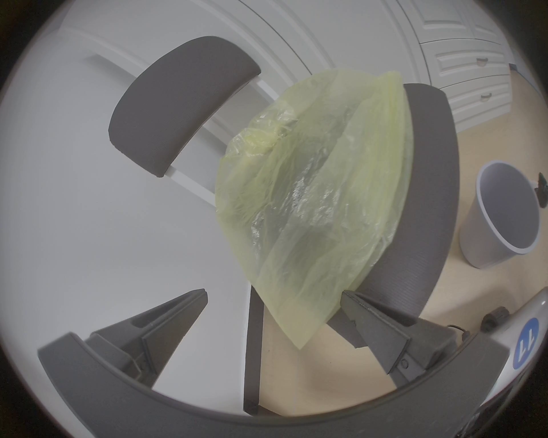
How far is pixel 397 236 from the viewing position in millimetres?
89

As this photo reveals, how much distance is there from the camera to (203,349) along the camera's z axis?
380 mm

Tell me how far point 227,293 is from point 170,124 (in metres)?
0.60

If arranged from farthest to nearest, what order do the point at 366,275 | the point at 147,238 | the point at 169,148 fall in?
the point at 147,238, the point at 169,148, the point at 366,275

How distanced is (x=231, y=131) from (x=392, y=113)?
0.53m

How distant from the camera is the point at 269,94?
0.34m

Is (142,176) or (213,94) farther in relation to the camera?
(142,176)

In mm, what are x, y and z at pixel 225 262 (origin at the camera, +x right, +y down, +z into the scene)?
(-207, 186, 608)

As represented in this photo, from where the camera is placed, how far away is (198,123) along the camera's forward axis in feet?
0.89

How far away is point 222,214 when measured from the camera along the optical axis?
19.8 centimetres

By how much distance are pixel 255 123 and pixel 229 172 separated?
0.13 m

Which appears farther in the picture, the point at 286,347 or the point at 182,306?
the point at 286,347

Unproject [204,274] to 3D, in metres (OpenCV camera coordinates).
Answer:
(-0.265, 0.210, 0.515)

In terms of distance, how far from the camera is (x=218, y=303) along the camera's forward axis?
1.668 feet

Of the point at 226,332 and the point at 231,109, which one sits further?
the point at 226,332

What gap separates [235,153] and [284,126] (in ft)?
0.38

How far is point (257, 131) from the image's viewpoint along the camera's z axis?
0.912 ft

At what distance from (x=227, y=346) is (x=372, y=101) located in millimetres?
769

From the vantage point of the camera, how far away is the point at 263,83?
32.0cm

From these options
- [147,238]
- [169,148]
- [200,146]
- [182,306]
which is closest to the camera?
[182,306]

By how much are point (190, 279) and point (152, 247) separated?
17.5 cm

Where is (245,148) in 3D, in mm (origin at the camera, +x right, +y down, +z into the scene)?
(-56, -141, 276)

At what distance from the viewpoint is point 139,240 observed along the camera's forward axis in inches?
14.75
